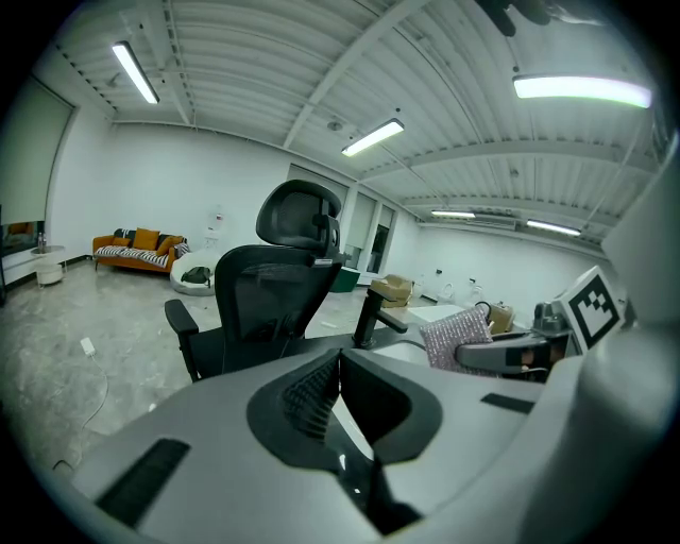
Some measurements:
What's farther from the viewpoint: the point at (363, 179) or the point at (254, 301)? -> point at (363, 179)
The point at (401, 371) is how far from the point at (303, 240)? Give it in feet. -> 1.2
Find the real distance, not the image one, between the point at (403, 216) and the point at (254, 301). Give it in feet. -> 16.7
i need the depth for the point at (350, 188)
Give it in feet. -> 12.2
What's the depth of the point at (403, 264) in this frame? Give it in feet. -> 16.5
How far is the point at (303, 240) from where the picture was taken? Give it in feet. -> 1.3
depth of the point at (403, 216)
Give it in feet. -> 15.2
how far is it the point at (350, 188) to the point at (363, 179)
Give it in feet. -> 1.5
